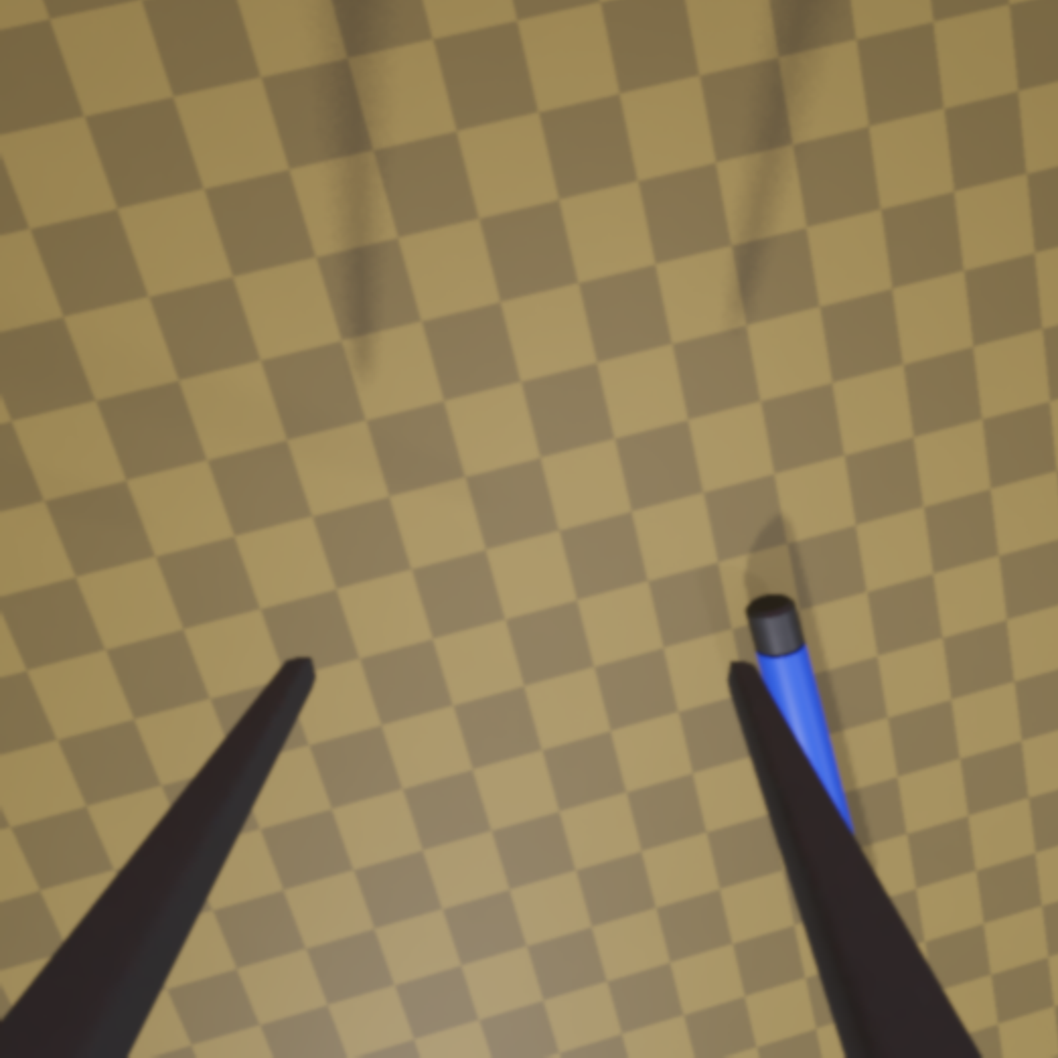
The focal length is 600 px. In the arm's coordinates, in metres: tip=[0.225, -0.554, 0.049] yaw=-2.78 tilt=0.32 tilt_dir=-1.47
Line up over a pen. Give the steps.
Pen: pixel (793, 684)
Where the gripper would land: (519, 603)
Error right in the image ~ 0.058 m
Error up in the image ~ -0.016 m
Image right, in the arm's axes = (cos(yaw), sin(yaw)) = (cos(-2.78), sin(-2.78)) = (-0.935, -0.354)
Image up, in the arm's axes = (-sin(yaw), cos(yaw)) = (0.354, -0.935)
Move = error right * image right + error up * image up = 0.058 * (-0.935, -0.354) + (-0.016) * (0.354, -0.935) = (-0.060, -0.006) m
Target = tip + move = (0.225, -0.554) + (-0.060, -0.006) = (0.165, -0.560) m
Distance to move = sqrt((-0.060)**2 + (-0.006)**2) = 0.060 m
Lined up already (within 0.02 m)? 0.060 >= 0.02, so no
